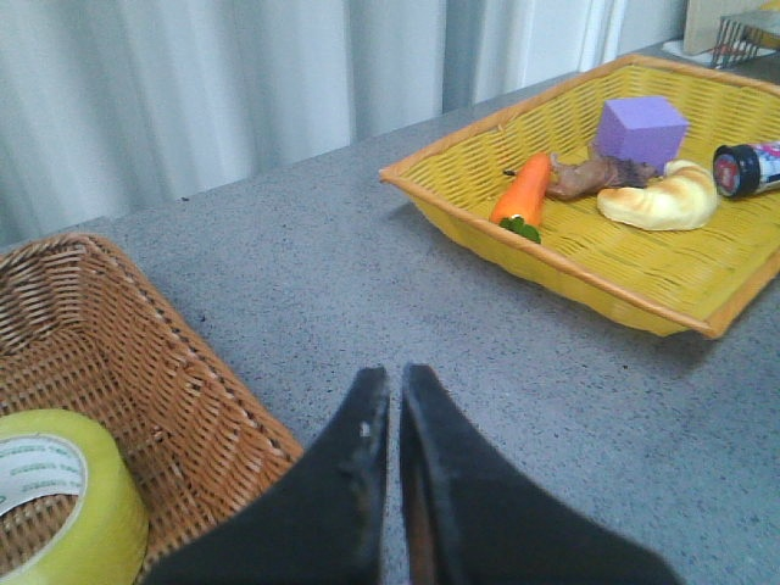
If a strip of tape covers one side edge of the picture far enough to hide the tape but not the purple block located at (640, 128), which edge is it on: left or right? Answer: left
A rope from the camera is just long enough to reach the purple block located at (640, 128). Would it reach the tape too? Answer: yes
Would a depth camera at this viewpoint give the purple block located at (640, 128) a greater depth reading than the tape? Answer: yes
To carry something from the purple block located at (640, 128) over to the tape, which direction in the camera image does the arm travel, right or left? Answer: left
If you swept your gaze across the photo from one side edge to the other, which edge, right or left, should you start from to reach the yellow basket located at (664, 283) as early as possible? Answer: right
